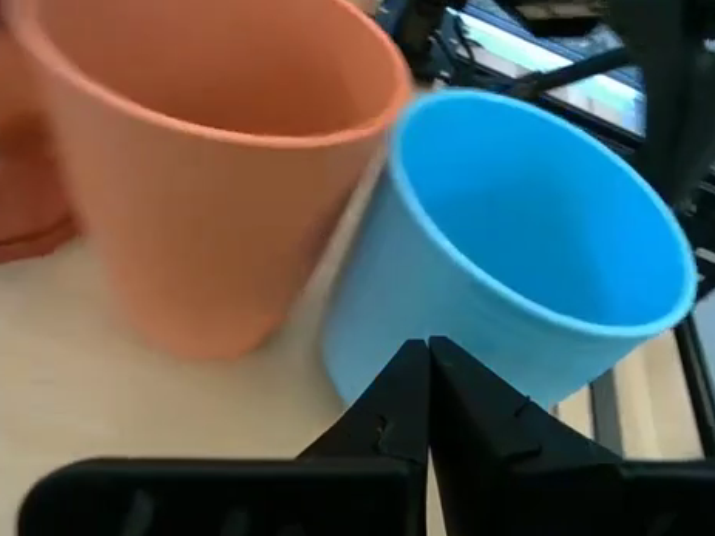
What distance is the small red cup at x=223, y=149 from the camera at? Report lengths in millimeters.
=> 93
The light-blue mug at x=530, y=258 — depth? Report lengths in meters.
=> 0.18
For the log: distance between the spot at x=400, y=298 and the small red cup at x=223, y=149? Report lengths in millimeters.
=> 56
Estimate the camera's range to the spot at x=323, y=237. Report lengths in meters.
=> 0.13
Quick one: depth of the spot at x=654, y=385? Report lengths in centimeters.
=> 44
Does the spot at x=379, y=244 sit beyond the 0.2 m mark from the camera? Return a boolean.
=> False
